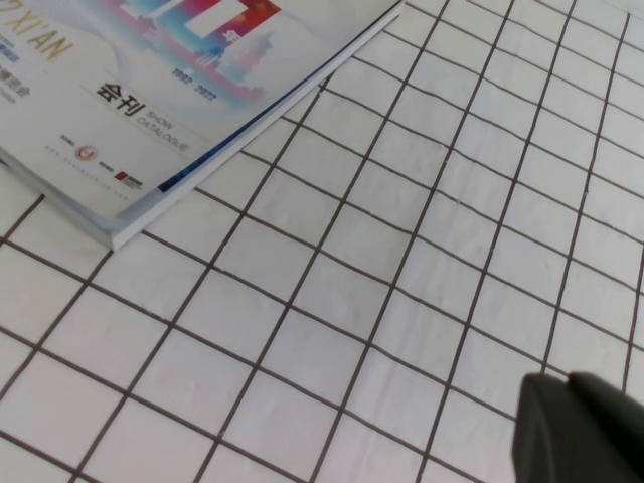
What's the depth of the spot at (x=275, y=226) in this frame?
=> 349 millimetres.
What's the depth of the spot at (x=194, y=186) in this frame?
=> 351 millimetres.
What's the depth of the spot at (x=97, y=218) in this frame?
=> 323 millimetres.
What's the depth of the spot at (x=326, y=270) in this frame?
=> 342 millimetres.
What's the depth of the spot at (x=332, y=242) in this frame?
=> 352 millimetres.
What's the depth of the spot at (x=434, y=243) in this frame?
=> 366 millimetres.
